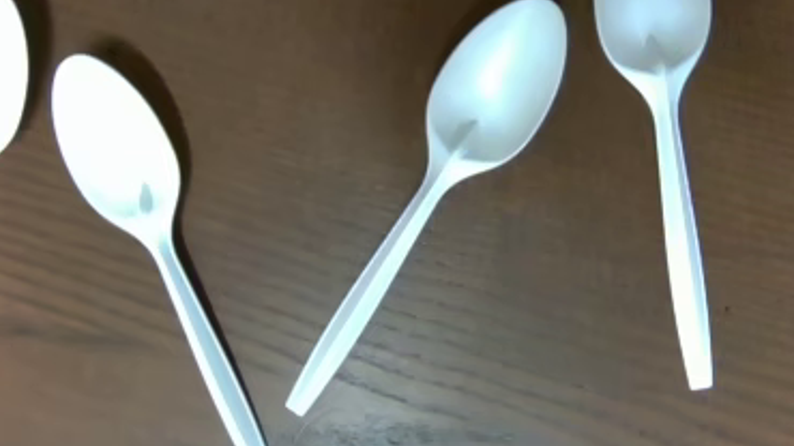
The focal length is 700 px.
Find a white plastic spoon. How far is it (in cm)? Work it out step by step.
Location: (498, 80)
Opposite edges: (301, 413), (549, 0)
Span in pixels = √((549 − 301)² + (413 − 0)²) = 482 px
Real span ≈ 16.8 cm
Depth = focal length × real span ÷ span in pixels = 700 × 16.8 ÷ 482 = 24.4 cm
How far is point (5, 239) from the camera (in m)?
0.255
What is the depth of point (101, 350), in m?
0.258
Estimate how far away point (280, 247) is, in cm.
25.0
